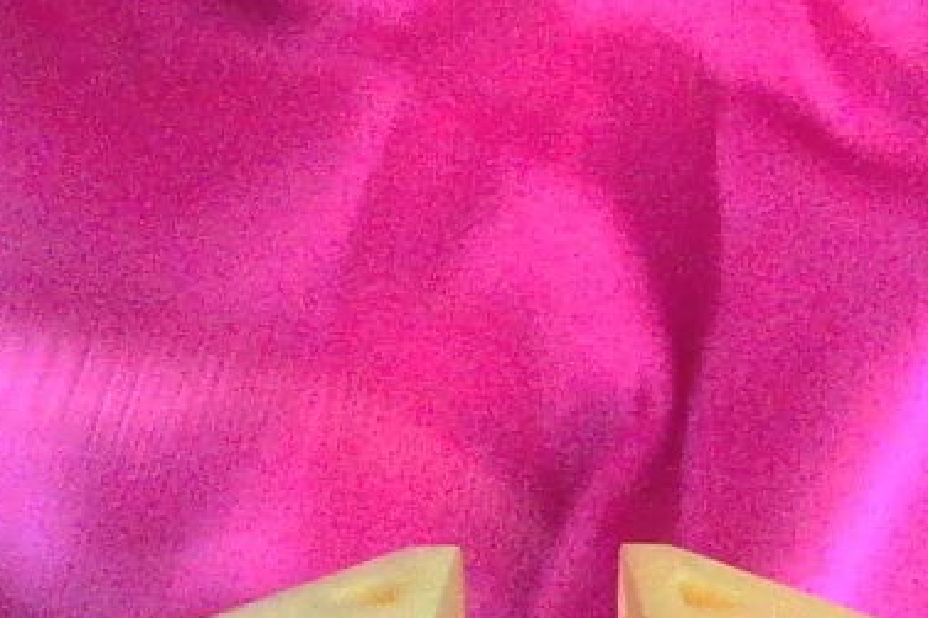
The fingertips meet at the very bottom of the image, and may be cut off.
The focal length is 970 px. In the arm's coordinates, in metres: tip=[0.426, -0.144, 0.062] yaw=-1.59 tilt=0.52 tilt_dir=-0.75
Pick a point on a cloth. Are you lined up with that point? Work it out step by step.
Cloth: at (540, 109)
Spot straight below the gripper: (440, 483)
Gap right in the image ≈ 0.017 m
Gap up in the image ≈ 0.050 m
Image right, in the arm's axes = (cos(yaw), sin(yaw)) = (cos(-1.59), sin(-1.59)) = (-0.019, -1.000)
Image up, in the arm's axes = (-sin(yaw), cos(yaw)) = (1.000, -0.019)
Move = gap right × image right + gap up × image up = 0.017 × (-0.019, -1.000) + 0.050 × (1.000, -0.019) = (0.050, -0.018) m
New position = tip + move = (0.426, -0.144) + (0.050, -0.018) = (0.476, -0.162) m
Length of the move = √(0.050² + (-0.018)²) = 0.053 m
Lined up (within 0.02 m)? 0.053 ≥ 0.02, so no
